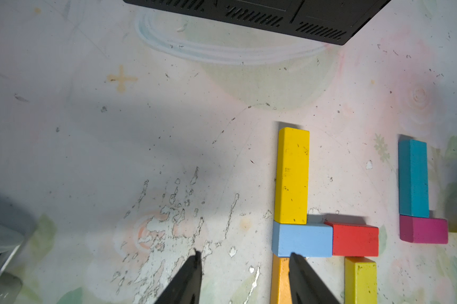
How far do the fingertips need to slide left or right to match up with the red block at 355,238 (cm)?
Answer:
Right by 11.6 centimetres.
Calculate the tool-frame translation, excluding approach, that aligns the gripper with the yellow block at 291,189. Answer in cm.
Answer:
Right by 4.5 centimetres, down by 2.3 centimetres.
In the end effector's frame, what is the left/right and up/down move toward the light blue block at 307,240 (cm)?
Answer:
Right by 6.0 centimetres, down by 6.3 centimetres.
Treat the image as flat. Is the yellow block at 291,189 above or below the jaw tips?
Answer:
Above.
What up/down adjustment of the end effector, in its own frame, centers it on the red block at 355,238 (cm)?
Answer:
Down by 7.4 centimetres.
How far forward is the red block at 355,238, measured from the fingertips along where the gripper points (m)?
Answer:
0.068 metres.
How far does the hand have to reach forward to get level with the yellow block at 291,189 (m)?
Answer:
0.080 metres.
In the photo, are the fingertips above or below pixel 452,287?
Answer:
Above.
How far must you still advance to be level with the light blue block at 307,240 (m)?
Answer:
0.057 metres.
